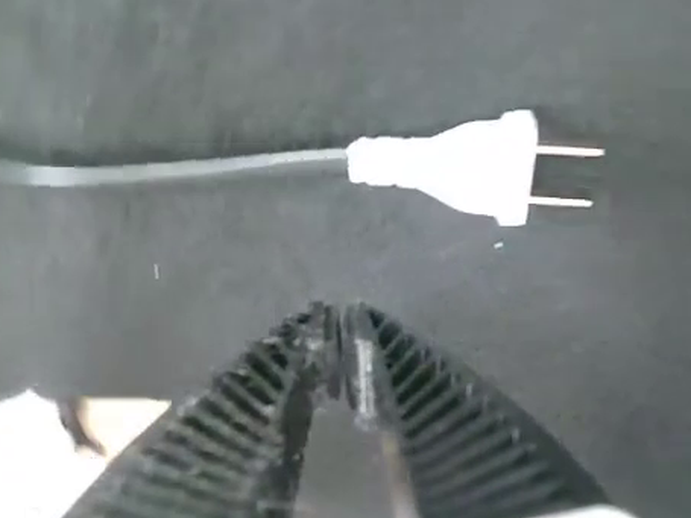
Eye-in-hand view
Operator: Identify whichever of pixel (345, 6) and pixel (135, 202) lies farther from the camera.
Robot: Pixel (135, 202)
Operator: Calculate the distance from pixel (135, 202) to pixel (682, 40). No need to be exact.
Robot: 0.13 meters
Operator: Between pixel (219, 76) and pixel (3, 492), how much farther out is the latter? No need to be exact.
Robot: 0.07 meters
Operator: What is the depth value of pixel (682, 40)? No need to be exact.
Robot: 0.13 meters
Operator: Tell me the distance from the viewpoint to pixel (568, 318). No need to be exact.
Robot: 0.17 meters
Operator: How far away from the viewer does pixel (113, 85) sit? No need to be exact.
Robot: 0.16 meters
Operator: What distance separates pixel (219, 76) from pixel (345, 6)? No need to be exact.
Robot: 0.03 meters
